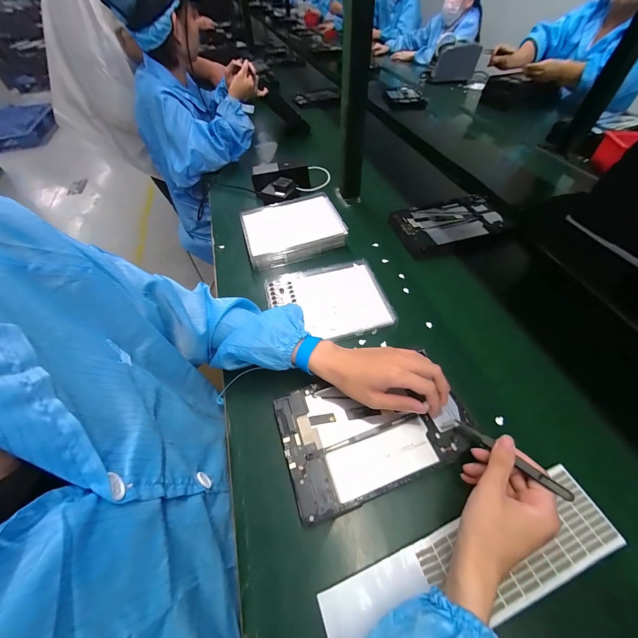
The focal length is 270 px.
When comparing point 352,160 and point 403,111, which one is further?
point 403,111

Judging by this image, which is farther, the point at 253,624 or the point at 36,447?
the point at 253,624

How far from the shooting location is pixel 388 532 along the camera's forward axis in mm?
307

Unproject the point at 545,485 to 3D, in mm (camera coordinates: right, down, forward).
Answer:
(224, 164, 267)

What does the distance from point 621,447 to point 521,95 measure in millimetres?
1330

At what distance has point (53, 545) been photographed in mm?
136

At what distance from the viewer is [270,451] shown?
374mm

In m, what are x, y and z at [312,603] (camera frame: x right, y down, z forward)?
(-0.006, 0.293, 0.278)

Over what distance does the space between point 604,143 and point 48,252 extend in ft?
3.993

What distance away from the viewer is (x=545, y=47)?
1.035 meters

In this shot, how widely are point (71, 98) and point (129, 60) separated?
0.260 m

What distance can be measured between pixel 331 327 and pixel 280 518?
27.6cm

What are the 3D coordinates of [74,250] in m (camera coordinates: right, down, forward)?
(-0.216, -0.060, 0.238)

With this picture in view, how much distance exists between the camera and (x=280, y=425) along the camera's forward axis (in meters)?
0.360

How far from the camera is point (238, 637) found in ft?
0.843

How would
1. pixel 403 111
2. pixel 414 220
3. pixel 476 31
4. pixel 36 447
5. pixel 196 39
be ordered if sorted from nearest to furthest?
pixel 36 447, pixel 414 220, pixel 196 39, pixel 403 111, pixel 476 31

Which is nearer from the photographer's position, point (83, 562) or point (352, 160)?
point (83, 562)

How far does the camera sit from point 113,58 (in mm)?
969

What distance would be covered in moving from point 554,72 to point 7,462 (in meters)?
1.620

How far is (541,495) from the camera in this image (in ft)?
0.869

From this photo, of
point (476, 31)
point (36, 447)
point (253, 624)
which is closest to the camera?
point (36, 447)

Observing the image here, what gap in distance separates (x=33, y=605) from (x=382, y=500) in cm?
31.2

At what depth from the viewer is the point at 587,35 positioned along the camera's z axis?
0.962 meters
